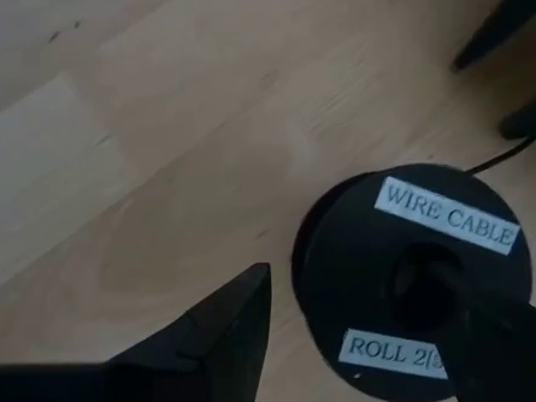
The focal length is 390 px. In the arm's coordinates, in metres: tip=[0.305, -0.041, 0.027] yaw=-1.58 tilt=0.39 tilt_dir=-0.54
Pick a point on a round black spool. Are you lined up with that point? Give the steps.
Round black spool: at (370, 291)
Going straight down, the gripper lands at: (348, 281)
Offset right in the image ≈ 0.005 m
Offset up in the image ≈ -0.002 m
Image right, in the arm's axes = (cos(yaw), sin(yaw)) = (cos(-1.58), sin(-1.58)) = (-0.009, -1.000)
Image up, in the arm's axes = (-sin(yaw), cos(yaw)) = (1.000, -0.009)
Move = offset right * image right + offset up * image up = 0.005 * (-0.009, -1.000) + (-0.002) * (1.000, -0.009) = (-0.002, -0.005) m
Target = tip + move = (0.305, -0.041) + (-0.002, -0.005) = (0.303, -0.046) m
Distance to move = sqrt((-0.002)^2 + (-0.005)^2) = 0.005 m
Lined up (within 0.02 m)? 0.005 < 0.02, so yes
